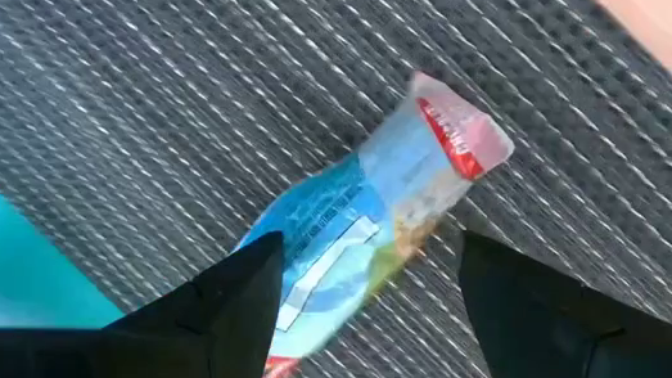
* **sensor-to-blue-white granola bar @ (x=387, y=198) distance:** 11 cm
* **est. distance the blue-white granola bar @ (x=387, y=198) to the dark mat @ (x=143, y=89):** 10 cm
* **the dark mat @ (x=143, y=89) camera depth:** 15 cm
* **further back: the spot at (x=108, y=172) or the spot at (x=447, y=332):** the spot at (x=108, y=172)
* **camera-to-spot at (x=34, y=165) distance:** 17 cm
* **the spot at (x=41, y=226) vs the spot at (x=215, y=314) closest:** the spot at (x=215, y=314)
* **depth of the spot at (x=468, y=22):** 11 cm
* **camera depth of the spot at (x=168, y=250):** 16 cm
